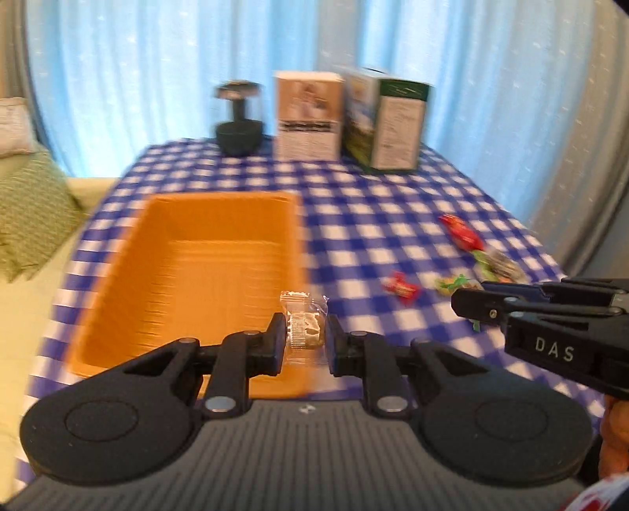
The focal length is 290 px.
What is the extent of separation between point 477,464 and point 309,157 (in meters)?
0.63

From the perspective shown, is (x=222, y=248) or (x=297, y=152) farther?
(x=297, y=152)

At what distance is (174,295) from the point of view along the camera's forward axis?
0.33m

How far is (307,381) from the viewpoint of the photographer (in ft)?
0.65

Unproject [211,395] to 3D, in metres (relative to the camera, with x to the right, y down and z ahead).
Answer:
(-0.023, 0.036, 0.063)

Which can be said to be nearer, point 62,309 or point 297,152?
point 62,309

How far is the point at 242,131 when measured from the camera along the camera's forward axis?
60.4 cm

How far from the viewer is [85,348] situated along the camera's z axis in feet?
0.64

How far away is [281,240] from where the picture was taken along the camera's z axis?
0.39m

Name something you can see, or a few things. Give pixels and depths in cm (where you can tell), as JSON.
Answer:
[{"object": "clear-wrapped biscuit snack", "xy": [305, 326]}, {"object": "dark glass jar", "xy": [238, 118]}, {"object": "table", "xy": [374, 220], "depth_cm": 46.0}, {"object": "green cushion", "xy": [28, 212]}, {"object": "green box", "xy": [387, 120], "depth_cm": 50.6}, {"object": "tan box", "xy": [309, 114], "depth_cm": 56.0}]

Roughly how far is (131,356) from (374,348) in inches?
11.05

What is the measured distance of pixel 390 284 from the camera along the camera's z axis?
1.140 ft

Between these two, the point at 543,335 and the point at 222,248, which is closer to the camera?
the point at 543,335

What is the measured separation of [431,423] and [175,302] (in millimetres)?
327

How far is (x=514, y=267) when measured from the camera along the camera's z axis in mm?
360

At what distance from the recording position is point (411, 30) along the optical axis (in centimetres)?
60.3

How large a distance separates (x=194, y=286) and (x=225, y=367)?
290 mm

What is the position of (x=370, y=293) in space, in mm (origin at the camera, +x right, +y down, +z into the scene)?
(78, 54, 349)
